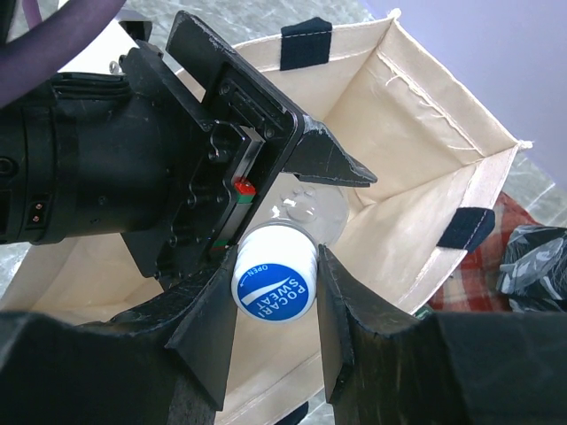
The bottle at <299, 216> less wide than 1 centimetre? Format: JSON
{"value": false}

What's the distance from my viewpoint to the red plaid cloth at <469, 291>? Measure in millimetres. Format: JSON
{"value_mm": 487}

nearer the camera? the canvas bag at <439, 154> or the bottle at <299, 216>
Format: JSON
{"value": "bottle"}

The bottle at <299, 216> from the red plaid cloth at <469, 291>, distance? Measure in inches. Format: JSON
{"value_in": 17.2}

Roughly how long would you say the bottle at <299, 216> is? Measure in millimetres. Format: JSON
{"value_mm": 60}

